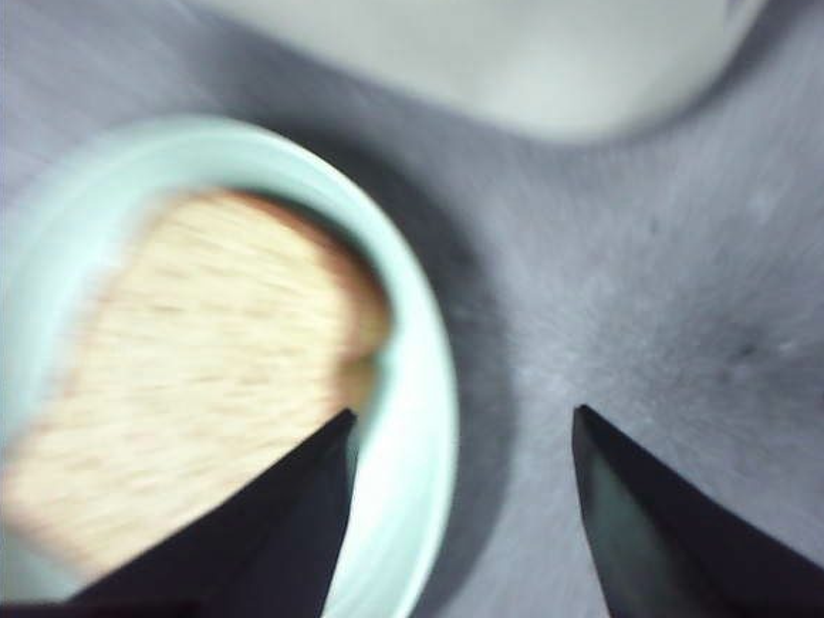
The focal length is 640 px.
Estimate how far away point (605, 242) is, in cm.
19.7
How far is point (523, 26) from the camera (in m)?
0.184
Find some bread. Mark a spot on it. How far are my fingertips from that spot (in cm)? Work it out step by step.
Where the fingertips would meet: at (466, 428), depth: about 12.3 cm
Bread: at (233, 334), depth: about 21.3 cm
Forward = object depth - fingertip depth = 21.3 - 12.3 = 9.0 cm
Right of the fingertips: about -7.6 cm
Down from the fingertips: about -1.0 cm
Distance = sqrt(forward^2 + right^2 + down^2) = sqrt(9.0^2 + (-7.6)^2 + (-1.0)^2) = 11.8 cm
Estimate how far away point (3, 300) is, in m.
0.253
